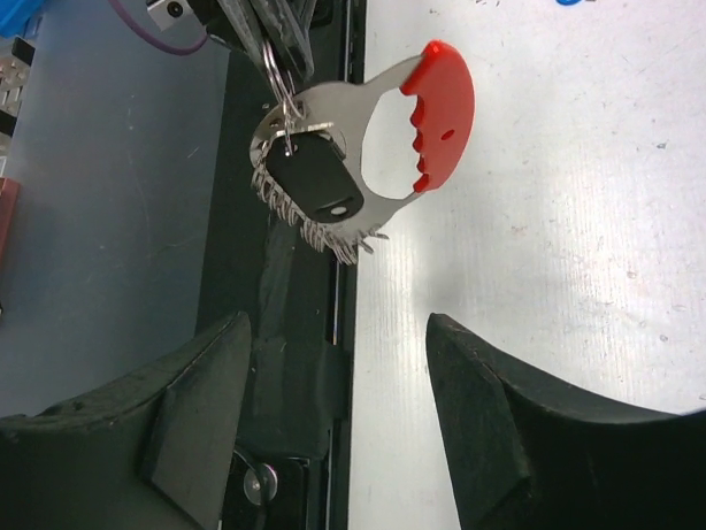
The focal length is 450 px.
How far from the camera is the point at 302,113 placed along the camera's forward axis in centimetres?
12.3

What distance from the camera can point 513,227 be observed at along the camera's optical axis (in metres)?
0.334

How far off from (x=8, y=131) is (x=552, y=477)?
792 millimetres

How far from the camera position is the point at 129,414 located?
70 mm

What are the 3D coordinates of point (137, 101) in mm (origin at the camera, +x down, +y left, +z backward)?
(-198, 261, -541)

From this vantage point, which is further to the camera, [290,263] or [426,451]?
[290,263]

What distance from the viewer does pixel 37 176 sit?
0.575m

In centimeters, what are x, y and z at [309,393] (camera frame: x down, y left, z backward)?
(10.2, 3.4, -35.7)

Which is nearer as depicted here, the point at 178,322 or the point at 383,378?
the point at 383,378

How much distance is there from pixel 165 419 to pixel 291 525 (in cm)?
28.9

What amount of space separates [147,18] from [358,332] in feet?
1.684

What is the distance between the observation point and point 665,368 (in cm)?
27.6

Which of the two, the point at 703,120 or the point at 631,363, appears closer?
the point at 631,363

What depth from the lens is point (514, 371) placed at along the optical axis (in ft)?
0.305

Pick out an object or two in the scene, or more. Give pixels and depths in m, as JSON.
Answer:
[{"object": "black tag", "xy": [319, 183], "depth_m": 0.141}]

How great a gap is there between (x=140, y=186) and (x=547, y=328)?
433mm

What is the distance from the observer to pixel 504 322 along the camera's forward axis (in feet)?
1.043

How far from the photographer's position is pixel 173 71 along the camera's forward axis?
531mm
